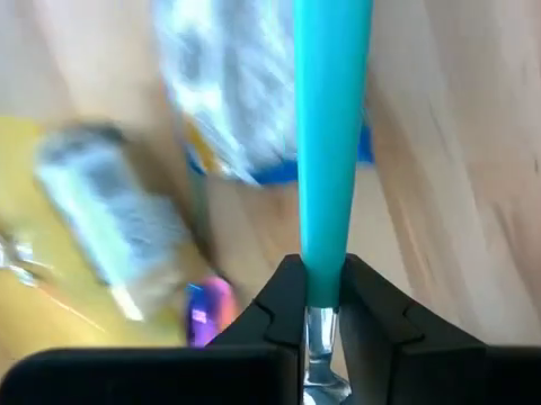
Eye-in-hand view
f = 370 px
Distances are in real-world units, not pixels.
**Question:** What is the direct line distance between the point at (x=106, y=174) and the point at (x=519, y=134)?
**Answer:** 21.7cm.

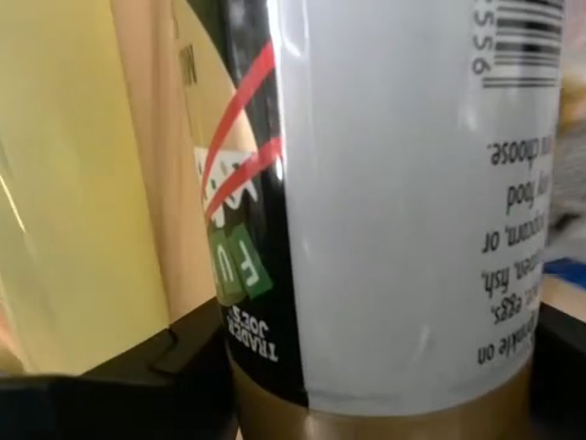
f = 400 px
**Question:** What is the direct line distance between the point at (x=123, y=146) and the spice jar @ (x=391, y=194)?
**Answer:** 10.2cm.

